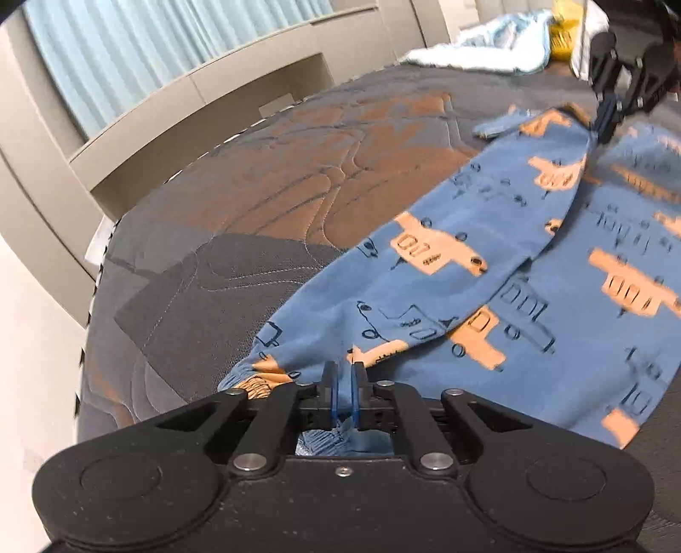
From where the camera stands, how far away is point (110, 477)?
0.043 m

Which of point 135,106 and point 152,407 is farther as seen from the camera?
point 135,106

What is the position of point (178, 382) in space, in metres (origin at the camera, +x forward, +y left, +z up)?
(0.274, 0.170, -0.089)

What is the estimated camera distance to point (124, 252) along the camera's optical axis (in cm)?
60.9

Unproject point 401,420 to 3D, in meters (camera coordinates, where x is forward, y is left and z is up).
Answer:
(0.081, -0.015, -0.035)

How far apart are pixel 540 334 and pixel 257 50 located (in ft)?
5.674

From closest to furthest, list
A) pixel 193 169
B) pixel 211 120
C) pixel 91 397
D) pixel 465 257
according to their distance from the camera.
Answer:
1. pixel 465 257
2. pixel 91 397
3. pixel 193 169
4. pixel 211 120

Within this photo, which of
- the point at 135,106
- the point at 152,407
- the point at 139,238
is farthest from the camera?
the point at 135,106

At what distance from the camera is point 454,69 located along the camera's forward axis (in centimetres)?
79.8

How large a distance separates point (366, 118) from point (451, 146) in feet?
0.957

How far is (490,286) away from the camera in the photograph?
0.210 metres

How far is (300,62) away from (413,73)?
1086 mm

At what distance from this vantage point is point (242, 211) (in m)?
0.479

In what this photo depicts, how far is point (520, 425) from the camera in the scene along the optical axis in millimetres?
71

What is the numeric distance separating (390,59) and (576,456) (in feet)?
6.834

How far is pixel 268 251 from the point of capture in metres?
0.368

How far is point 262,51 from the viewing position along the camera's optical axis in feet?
3.999

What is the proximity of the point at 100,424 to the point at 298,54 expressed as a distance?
1.765 metres

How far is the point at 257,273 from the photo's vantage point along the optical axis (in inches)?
13.61

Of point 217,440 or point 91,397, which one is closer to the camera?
point 217,440

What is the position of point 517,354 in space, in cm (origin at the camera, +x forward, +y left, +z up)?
(17.6, -10.7, -3.8)

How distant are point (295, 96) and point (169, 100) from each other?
1.012 m

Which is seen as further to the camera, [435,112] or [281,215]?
[435,112]
